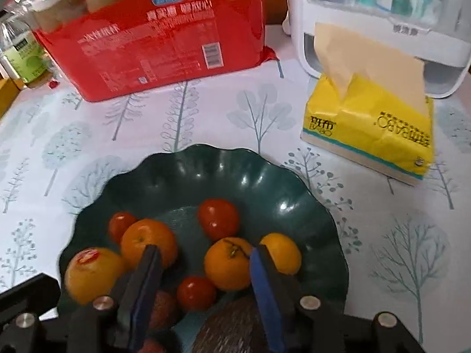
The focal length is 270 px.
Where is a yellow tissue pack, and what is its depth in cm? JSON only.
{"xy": [371, 130], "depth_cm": 20.1}
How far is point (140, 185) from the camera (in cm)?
25.4
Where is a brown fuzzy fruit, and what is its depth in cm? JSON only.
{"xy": [235, 336], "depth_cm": 13.3}
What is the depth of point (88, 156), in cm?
31.6
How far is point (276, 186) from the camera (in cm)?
22.2
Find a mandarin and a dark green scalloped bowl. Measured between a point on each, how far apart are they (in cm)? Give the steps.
Mandarin: pixel (228, 264), depth ≈ 17.8 cm
Dark green scalloped bowl: pixel (292, 187), depth ≈ 21.5 cm
Gap in the image plane ≈ 7.7 cm
Depth gap = 21.5 - 17.8 = 3.7 cm
Distance = sqrt(gap in the image plane^2 + depth gap^2) = sqrt(7.7^2 + 3.7^2) = 8.5 cm
